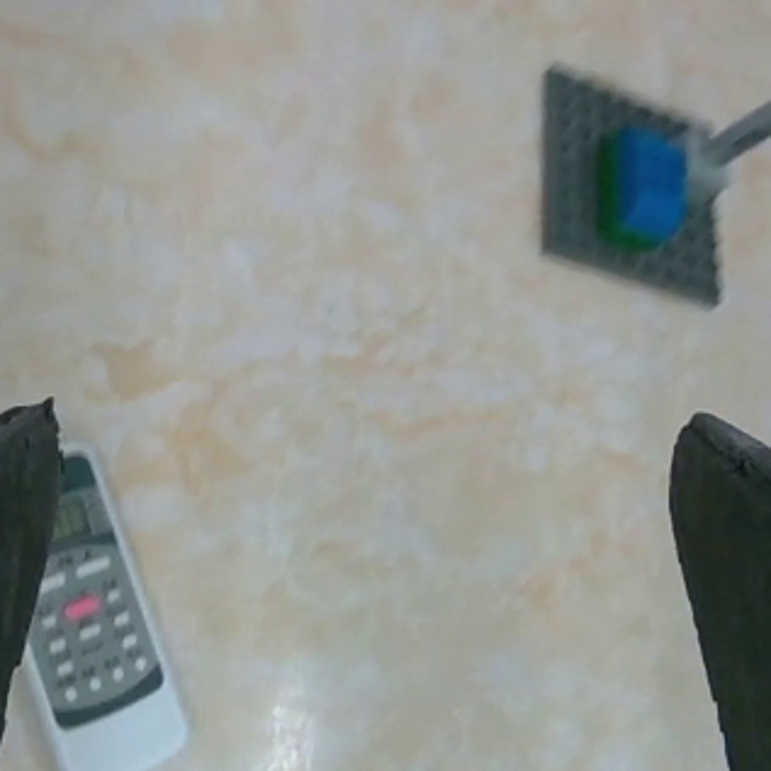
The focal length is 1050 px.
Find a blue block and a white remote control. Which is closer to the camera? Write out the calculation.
Blue block: at (643, 156), depth: about 60.1 cm
White remote control: at (113, 716), depth: about 41.4 cm
Depths: 41.4 < 60.1
Closer: white remote control
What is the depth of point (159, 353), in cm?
48.2
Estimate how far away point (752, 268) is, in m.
0.682
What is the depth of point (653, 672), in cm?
54.6
